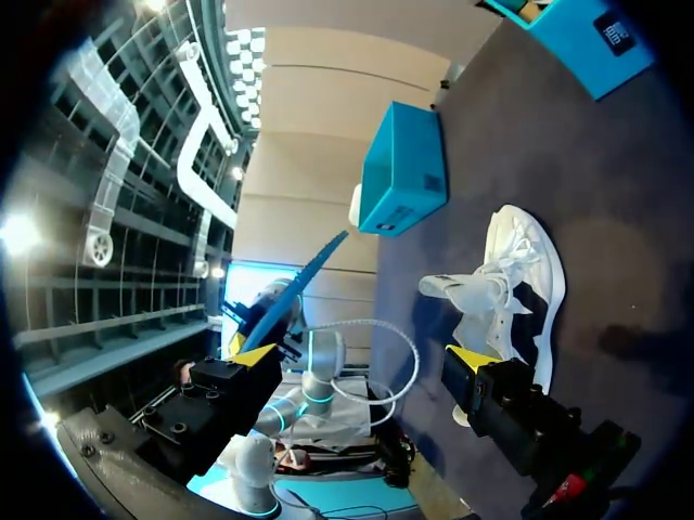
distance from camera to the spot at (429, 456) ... 0.39 meters
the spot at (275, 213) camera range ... 2.01 meters
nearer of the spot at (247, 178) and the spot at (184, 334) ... The spot at (247, 178)
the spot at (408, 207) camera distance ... 0.56 meters
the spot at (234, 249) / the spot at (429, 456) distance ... 2.13 meters
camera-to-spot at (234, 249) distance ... 1.91 meters
